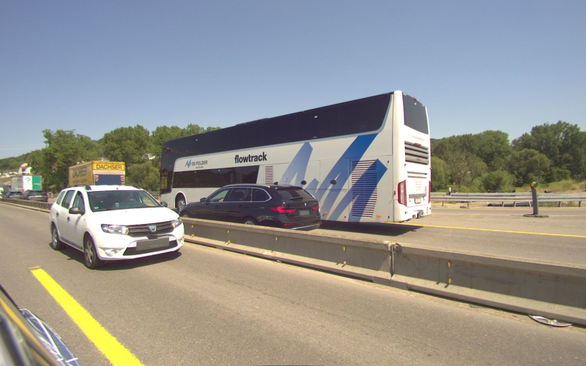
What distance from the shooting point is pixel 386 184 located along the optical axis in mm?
8329

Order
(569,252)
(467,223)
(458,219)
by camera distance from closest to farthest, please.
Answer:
(569,252) → (467,223) → (458,219)

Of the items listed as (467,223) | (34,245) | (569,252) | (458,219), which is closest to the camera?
(569,252)

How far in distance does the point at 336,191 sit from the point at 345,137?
1630 mm

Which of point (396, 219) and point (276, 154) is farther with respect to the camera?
point (276, 154)

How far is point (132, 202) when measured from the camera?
801 cm

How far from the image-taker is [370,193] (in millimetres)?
8654

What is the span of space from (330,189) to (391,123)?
2642mm

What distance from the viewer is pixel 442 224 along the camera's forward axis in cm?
1043

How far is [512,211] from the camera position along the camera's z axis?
1625 cm

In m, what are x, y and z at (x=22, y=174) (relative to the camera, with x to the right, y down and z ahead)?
(-43.44, -1.23, 49.71)

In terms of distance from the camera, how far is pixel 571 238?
7515 millimetres

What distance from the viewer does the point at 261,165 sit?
38.0 ft

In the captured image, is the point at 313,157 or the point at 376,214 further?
the point at 313,157

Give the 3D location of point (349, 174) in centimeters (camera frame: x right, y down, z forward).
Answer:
(181, -22, 910)

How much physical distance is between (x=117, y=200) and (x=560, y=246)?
1113 centimetres

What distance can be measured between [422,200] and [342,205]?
2221mm

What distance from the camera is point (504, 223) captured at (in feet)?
34.7

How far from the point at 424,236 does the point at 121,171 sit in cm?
2650

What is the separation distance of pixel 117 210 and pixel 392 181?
22.5 feet

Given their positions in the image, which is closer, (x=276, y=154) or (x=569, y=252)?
(x=569, y=252)

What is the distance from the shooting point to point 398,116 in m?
8.12

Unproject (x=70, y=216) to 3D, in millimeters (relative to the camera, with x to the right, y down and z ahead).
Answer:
(-4684, 720, 6537)
